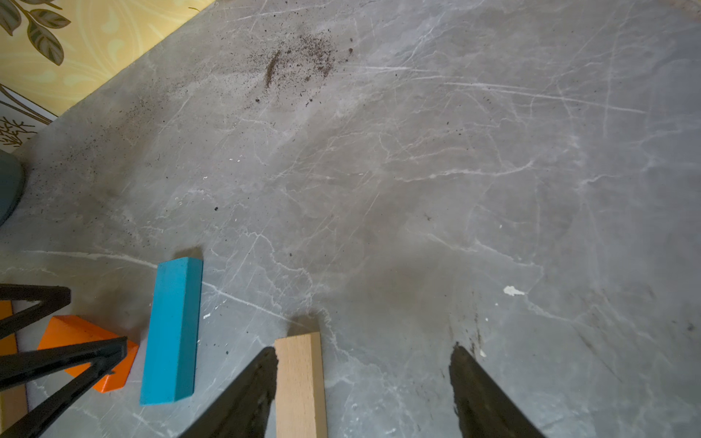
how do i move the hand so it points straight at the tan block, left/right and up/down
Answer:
3.5 centimetres left and 5.4 centimetres down.
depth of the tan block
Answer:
Depth: 14.4 centimetres.
